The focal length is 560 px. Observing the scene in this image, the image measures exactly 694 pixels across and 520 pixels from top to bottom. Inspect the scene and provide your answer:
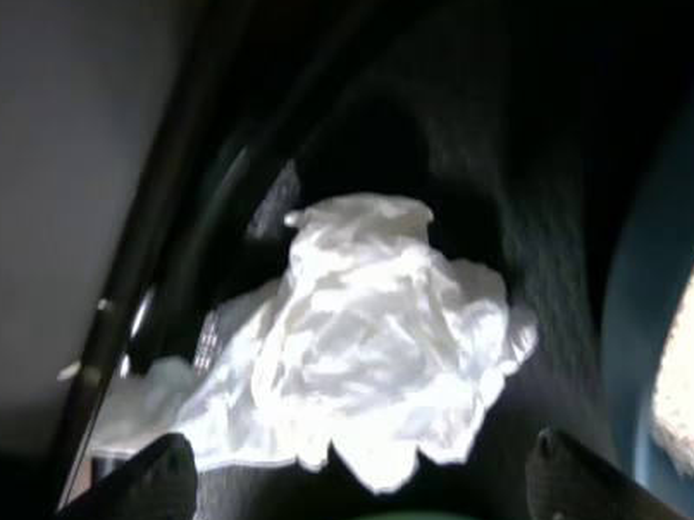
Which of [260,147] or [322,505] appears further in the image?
[322,505]

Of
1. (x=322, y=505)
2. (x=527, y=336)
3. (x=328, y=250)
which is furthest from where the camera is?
(x=322, y=505)

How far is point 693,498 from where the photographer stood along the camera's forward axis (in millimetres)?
150

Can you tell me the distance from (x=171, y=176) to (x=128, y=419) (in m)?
0.055

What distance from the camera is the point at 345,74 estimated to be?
0.369 ft

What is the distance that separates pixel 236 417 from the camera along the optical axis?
0.369 ft

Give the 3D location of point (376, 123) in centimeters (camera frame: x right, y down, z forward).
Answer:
(0.6, -2.9, 11.7)

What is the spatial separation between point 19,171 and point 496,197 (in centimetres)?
10.1

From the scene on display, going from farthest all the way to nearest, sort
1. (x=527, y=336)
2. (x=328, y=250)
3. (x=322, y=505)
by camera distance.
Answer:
(x=322, y=505) > (x=527, y=336) > (x=328, y=250)

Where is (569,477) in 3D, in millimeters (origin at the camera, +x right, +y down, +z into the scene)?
(32, 31, 78)

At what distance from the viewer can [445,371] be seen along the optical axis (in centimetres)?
10.6

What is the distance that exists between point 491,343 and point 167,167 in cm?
7.5

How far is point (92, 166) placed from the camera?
115 millimetres

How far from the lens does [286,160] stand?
0.118 m

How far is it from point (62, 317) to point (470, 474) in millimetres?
116

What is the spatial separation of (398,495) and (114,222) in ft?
0.348

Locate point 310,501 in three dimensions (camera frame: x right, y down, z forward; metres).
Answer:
(-0.010, 0.068, 0.157)

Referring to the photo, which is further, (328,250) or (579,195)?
(579,195)

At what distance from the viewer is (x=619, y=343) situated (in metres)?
0.113

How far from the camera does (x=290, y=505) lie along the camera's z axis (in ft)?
0.515

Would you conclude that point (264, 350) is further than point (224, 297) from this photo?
No

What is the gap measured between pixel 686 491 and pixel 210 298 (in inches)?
5.42

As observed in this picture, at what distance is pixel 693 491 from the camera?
15.1cm
